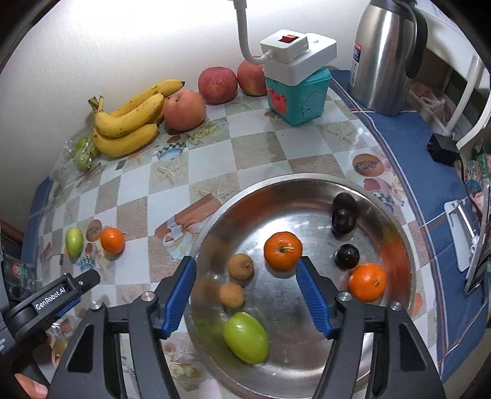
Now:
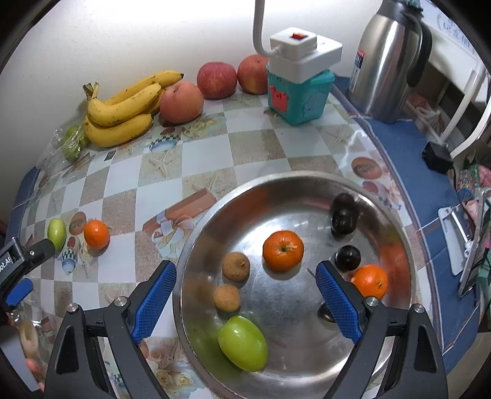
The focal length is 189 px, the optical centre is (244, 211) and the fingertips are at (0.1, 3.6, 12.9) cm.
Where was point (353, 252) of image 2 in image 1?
[351, 251]
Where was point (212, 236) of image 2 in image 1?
[218, 239]
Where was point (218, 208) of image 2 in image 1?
[222, 213]
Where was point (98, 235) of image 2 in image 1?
[113, 241]
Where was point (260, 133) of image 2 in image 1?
[262, 136]
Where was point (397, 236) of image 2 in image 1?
[396, 234]
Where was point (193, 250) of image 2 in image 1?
[200, 253]
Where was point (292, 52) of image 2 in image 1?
[283, 56]
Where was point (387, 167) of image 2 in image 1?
[389, 162]
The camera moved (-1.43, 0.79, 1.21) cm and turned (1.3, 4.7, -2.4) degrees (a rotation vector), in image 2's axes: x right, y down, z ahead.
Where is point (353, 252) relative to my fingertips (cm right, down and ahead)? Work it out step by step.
Same point in image 1: (351, 251)
Lens distortion: large, but it mostly cancels out here
Without the rotation = (351, 251) rotated by (-1.3, -4.7, 2.4) degrees = (330, 258)
Parallax in x = 330 - 353 = -23 px
Pixels from centre = 330 - 244 = 86 px
Depth = (focal length · move right - pixels from centre · move ahead) / parallax = (189 · (-1.43) - 86 · 1.21) / (-23) = (-270.27 - 104.06) / (-23) = -374.33 / (-23) = 16.3 cm
Right of the camera ≈ 10.9 cm
Down from the camera ≈ 4.1 cm
Offset = (right, down, depth) - fingertips = (10.9, 4.1, 16.3) - (0.1, 3.6, 12.9) = (10.8, 0.5, 3.4) cm
Would closing now pinch that exact spot? no
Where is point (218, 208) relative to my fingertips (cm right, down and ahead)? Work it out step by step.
Same point in image 1: (222, 213)
Lens distortion: too large to triangulate
Depth ≈ 17.1 cm
Right of the camera = (x - centre x) · depth / focal length = (218 - 244) · 17.1 / 189 = -2.4 cm
Down from the camera = (y - centre y) · depth / focal length = (208 - 211) · 17.1 / 189 = -0.3 cm
Offset = (right, down, depth) - fingertips = (-2.4, -0.3, 17.1) - (0.1, 3.6, 12.9) = (-2.5, -3.9, 4.2) cm
Would closing now pinch that exact spot? no
